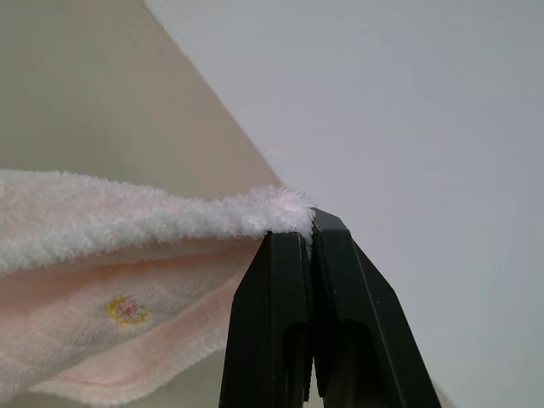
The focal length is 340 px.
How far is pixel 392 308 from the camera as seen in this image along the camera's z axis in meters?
0.065

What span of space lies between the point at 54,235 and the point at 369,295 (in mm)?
77

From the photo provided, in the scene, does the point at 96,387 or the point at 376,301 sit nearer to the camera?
the point at 376,301

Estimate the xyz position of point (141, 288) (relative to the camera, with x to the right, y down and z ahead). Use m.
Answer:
(-0.040, 0.027, 0.107)

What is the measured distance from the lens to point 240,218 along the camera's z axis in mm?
81

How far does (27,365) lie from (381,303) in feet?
0.446

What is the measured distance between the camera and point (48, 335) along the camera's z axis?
121 millimetres

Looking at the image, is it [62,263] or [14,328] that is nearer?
[62,263]

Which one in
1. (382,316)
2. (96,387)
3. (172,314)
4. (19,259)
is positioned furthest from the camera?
(96,387)

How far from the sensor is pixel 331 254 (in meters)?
0.072

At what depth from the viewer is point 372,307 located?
0.063 m

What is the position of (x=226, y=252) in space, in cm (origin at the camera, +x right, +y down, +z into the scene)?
(-1.1, 1.4, 9.3)

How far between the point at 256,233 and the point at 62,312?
0.084 meters

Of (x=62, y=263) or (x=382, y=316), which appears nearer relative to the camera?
(x=382, y=316)

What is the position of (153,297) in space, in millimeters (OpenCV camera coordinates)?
(-37, 31, 109)

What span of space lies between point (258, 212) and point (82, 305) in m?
0.077

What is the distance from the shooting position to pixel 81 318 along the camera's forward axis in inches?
4.60

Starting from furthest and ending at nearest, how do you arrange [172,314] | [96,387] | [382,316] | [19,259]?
1. [96,387]
2. [172,314]
3. [19,259]
4. [382,316]

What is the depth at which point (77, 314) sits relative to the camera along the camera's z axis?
0.381ft

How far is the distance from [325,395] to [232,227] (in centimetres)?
4.2

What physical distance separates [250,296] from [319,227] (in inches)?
0.95

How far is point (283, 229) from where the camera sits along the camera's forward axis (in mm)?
81

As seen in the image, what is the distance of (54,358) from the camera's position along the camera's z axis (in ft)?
0.413
